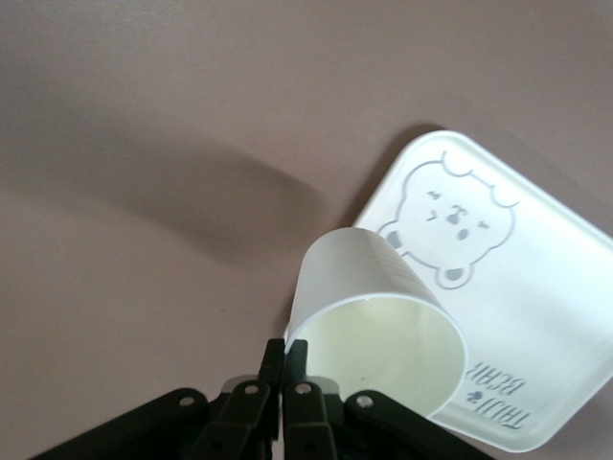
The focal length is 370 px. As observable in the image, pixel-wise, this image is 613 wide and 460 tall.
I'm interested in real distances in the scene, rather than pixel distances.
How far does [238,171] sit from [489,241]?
7.98 inches

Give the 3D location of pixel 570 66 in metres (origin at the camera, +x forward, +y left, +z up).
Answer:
(0.256, -0.182, 0.117)

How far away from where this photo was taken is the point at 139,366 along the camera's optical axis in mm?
304

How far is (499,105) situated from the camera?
260 mm

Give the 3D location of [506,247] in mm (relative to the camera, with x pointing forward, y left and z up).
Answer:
(299, -159, -11)

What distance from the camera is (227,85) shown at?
23.7 cm

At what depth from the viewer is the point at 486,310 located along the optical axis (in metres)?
0.32

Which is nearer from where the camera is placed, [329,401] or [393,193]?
[329,401]

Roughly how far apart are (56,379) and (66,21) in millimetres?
264

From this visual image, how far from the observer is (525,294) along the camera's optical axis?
319 millimetres

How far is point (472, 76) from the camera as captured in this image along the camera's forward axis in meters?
0.25

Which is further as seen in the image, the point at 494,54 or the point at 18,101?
the point at 494,54

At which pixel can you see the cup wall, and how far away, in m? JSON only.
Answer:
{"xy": [369, 307], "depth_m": 0.228}

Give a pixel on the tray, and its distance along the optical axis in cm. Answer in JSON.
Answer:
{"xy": [546, 317], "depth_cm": 33.1}

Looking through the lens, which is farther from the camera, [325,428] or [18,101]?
[18,101]

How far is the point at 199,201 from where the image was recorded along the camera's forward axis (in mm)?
261

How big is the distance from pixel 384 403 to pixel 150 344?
0.796 ft

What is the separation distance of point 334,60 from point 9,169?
22.3 cm

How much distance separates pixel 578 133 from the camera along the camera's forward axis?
0.900 feet
